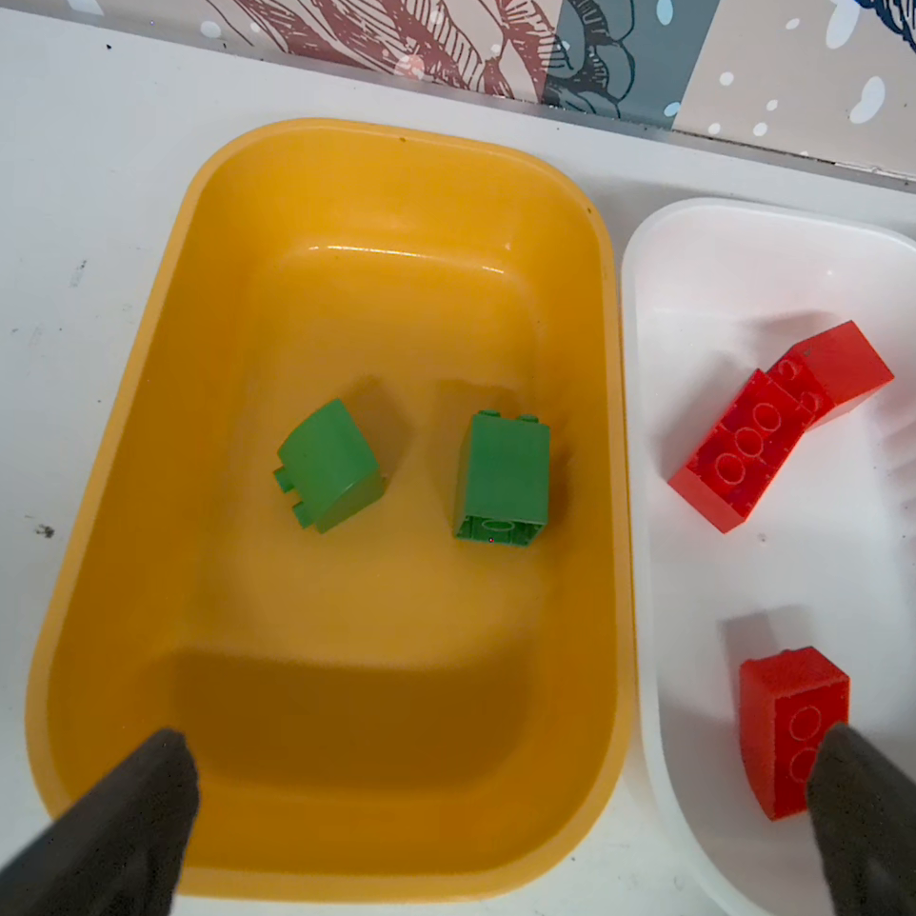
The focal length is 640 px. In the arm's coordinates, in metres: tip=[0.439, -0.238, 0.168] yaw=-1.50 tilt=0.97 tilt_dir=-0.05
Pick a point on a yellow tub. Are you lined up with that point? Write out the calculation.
Yellow tub: pixel (152, 525)
Going straight down, the gripper lands at: (418, 761)
Error right in the image ≈ -0.095 m
Error up in the image ≈ 0.066 m
Image right, in the arm's axes = (cos(yaw), sin(yaw)) = (cos(-1.50), sin(-1.50)) = (0.071, -0.997)
Image up, in the arm's axes = (-sin(yaw), cos(yaw)) = (0.997, 0.071)
Move = error right × image right + error up × image up = -0.095 × (0.071, -0.997) + 0.066 × (0.997, 0.071) = (0.059, 0.099) m
Goal = tip + move = (0.439, -0.238) + (0.059, 0.099) = (0.498, -0.139) m
Distance to move = √(0.059² + 0.099²) = 0.115 m
Lined up (within 0.02 m)? 0.115 ≥ 0.02, so no
